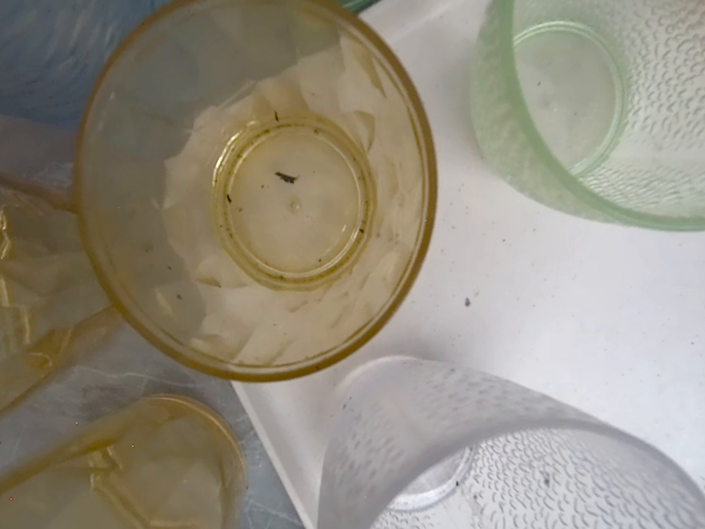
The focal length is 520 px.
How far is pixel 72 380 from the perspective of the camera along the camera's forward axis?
193 mm

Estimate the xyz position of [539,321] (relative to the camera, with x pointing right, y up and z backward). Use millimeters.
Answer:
(65, -19, -184)

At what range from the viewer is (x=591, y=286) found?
0.599 ft

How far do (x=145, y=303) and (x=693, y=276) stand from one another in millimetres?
176

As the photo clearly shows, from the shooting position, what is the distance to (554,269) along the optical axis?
7.18 inches

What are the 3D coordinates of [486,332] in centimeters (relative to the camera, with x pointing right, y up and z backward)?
(4.7, -2.3, -18.4)

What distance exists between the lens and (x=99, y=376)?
0.19 metres

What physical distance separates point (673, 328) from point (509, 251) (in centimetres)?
6.2

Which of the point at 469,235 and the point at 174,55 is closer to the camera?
the point at 174,55

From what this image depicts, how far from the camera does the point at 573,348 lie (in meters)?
0.18

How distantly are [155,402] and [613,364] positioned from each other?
16.7 centimetres

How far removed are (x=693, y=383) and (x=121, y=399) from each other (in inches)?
8.22

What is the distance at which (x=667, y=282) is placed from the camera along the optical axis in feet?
0.60

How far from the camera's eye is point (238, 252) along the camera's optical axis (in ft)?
0.59

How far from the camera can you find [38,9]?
0.342 feet
